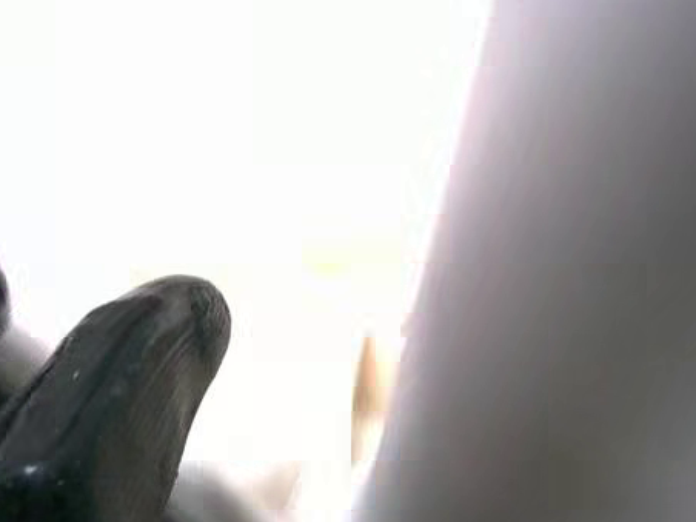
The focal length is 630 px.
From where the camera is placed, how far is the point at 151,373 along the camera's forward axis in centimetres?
7.0

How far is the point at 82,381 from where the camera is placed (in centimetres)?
6.3

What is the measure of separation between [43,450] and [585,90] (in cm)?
5.9

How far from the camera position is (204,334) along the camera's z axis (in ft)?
0.28

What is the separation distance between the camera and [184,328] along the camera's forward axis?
8.0 cm

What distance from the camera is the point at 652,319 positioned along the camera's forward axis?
5.3 cm

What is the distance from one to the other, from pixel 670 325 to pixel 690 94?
20 mm

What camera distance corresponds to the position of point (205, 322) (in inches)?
3.37

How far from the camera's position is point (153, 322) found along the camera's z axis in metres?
0.07

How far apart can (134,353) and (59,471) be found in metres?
0.01

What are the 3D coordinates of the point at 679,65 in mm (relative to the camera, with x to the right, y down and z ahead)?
(25, -15, 46)

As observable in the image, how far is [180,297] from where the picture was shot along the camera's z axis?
0.08 meters

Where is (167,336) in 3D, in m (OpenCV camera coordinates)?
(-0.022, 0.009, 0.075)
